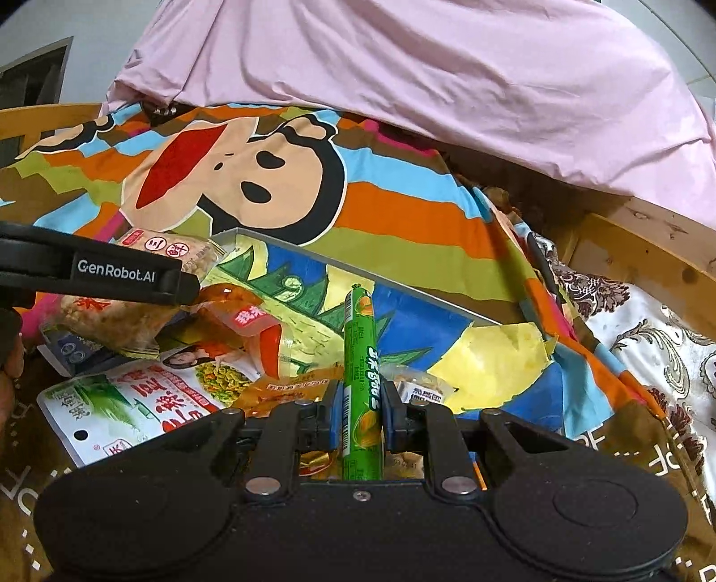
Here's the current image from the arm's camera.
**Find a printed wrapper. Give the pixel, then the depth in mm.**
column 360, row 354, 150 millimeters

**Depth of the spot at column 419, row 165 from the viewer, in mm? A rough figure will do. Digits only.**
511

